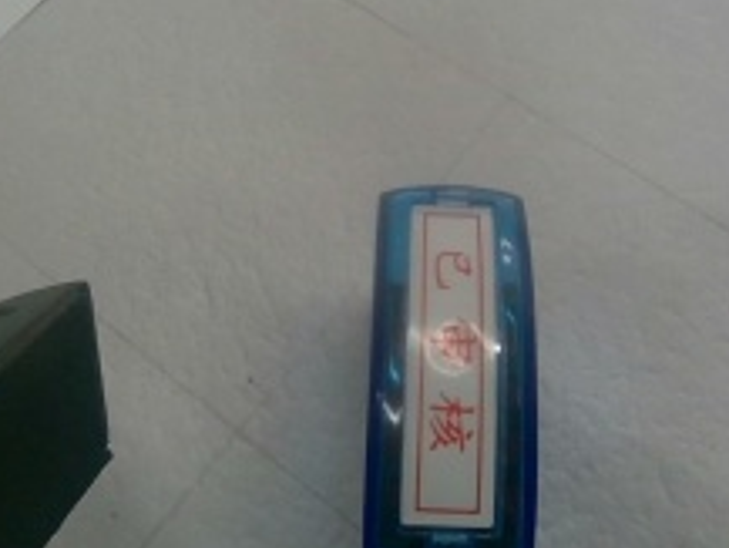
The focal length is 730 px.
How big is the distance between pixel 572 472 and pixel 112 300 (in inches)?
3.78

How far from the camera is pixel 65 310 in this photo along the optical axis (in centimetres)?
8.3

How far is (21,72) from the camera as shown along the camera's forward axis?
0.170 m

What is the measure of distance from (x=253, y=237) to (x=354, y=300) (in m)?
0.025

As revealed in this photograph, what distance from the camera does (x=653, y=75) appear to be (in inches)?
6.34

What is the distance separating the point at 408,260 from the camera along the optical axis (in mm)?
88

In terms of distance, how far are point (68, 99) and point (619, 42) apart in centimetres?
12.6

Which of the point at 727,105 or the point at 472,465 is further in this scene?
the point at 727,105

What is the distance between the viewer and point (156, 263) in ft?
0.499

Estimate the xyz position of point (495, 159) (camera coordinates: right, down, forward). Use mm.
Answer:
(28, -25, 156)

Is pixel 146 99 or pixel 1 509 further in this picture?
pixel 146 99

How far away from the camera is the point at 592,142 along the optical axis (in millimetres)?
156

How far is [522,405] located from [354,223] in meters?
0.078

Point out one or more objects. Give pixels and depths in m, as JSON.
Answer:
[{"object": "small blue plastic stamp", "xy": [455, 378], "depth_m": 0.082}]

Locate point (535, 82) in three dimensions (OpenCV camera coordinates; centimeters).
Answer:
(3.9, -4.3, 16.2)

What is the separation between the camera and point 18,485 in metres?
0.074

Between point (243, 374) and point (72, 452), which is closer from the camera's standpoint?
point (72, 452)

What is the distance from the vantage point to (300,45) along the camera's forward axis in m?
0.169
